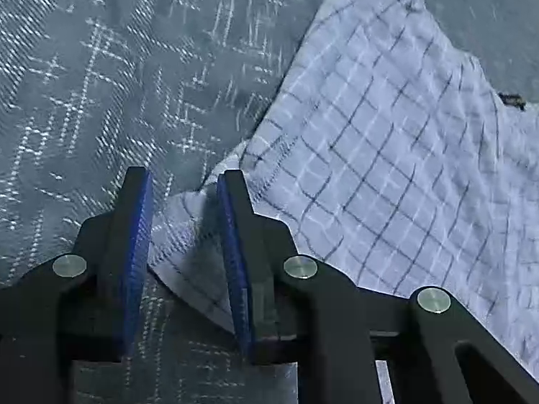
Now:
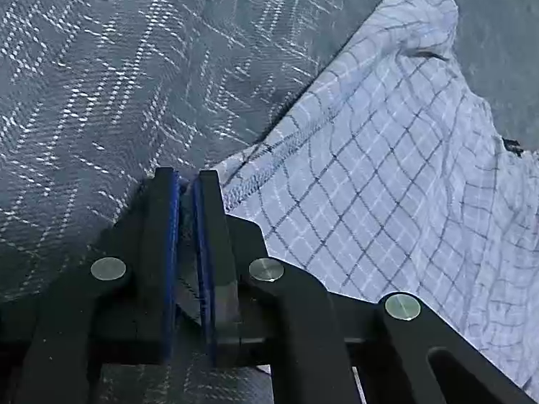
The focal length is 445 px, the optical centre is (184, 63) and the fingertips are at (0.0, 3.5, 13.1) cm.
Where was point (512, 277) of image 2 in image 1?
out of view
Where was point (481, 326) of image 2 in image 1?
[513, 294]
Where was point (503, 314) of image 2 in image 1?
[538, 274]
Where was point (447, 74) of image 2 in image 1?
[425, 41]
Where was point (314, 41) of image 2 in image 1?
[274, 37]
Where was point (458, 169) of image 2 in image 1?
[467, 136]
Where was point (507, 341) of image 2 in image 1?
out of view
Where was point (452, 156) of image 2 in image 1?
[457, 125]
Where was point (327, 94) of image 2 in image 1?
[302, 87]
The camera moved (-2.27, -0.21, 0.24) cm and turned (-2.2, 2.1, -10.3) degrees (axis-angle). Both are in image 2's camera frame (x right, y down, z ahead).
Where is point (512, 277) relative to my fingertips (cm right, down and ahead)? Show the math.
Same point in image 1: out of view, so can't triangulate
Depth ~ 21.1 cm
Right of the camera ~ 22.0 cm
Down from the camera ~ 14.4 cm
Offset = (right, down, depth) - fingertips = (22.0, 14.4, 21.1) - (0.0, 3.5, 13.1) = (22.0, 10.9, 8.0) cm
Between the fingers? no
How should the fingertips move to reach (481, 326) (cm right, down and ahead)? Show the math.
Same point in image 1: (513, 294)
Lens distortion: too large to triangulate
Depth ~ 17.8 cm
Right of the camera ~ 17.1 cm
Down from the camera ~ 15.1 cm
Offset = (right, down, depth) - fingertips = (17.1, 15.1, 17.8) - (0.0, 3.5, 13.1) = (17.1, 11.6, 4.7) cm
Between the fingers? no
